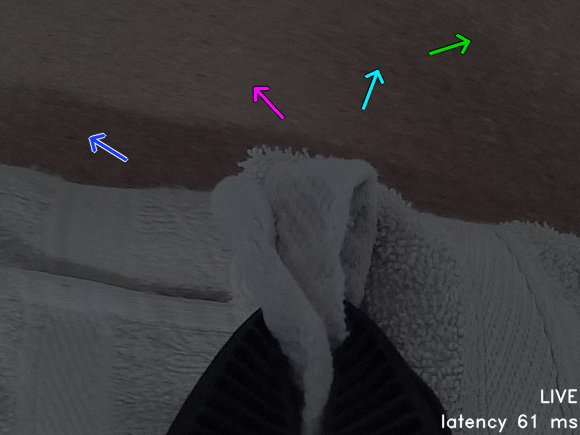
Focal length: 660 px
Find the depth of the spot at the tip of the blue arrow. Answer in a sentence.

The camera sees the spot at the tip of the blue arrow at a depth of 0.190 m.

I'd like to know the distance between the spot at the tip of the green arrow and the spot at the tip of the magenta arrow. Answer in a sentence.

The direct distance between the spot at the tip of the green arrow and the spot at the tip of the magenta arrow works out to 0.066 m.

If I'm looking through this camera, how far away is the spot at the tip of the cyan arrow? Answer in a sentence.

In this image, the depth of the spot at the tip of the cyan arrow is roughly 0.187 m.

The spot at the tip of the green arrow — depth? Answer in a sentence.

Seen from the camera, the spot at the tip of the green arrow lies at a depth of 0.186 m.

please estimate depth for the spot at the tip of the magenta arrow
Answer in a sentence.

Seen from the camera, the spot at the tip of the magenta arrow lies at a depth of 0.189 m.

